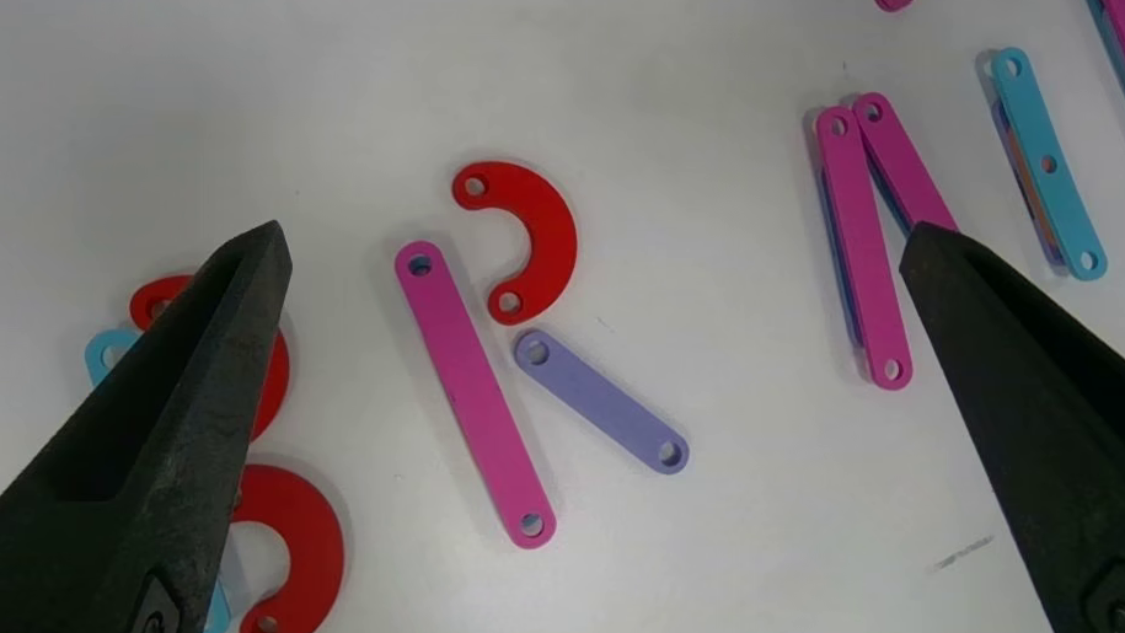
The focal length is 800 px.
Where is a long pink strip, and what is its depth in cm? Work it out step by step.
Position in the image: (851, 199)
Edges: (831, 108), (893, 389)
Size in the image = √((893 - 831)² + (389 - 108)²) = 288 px
Physical size ≈ 12.9 cm
Depth = focal length · physical size / size in the image = 800 · 12.9 / 288 = 35.8 cm
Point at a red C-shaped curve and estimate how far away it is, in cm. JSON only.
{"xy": [283, 504], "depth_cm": 30.2}
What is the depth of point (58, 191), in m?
0.303
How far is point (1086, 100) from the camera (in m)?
0.400
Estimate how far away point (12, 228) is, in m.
0.299
